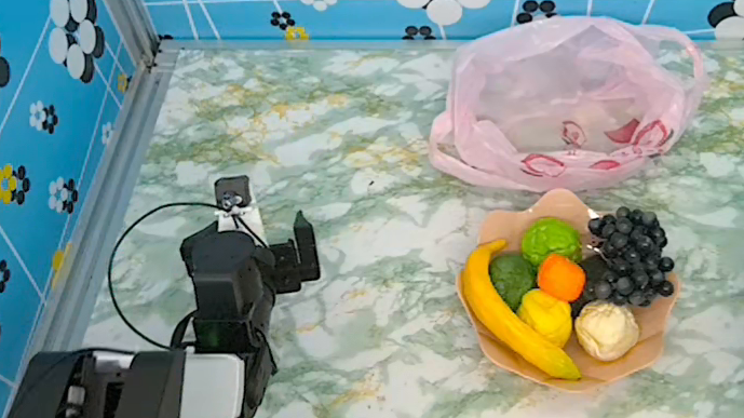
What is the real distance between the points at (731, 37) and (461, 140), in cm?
51.5
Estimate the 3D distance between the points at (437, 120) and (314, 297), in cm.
26.2
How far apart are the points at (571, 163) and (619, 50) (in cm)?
19.1
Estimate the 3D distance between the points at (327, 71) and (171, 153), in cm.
25.2
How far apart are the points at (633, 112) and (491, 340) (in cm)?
42.6
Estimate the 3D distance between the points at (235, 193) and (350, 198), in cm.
26.6
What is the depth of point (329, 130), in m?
1.123
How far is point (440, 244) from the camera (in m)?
1.011
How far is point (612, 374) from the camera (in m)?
0.854
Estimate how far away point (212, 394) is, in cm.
67.0
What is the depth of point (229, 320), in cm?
71.9
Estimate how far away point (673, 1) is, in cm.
121.3
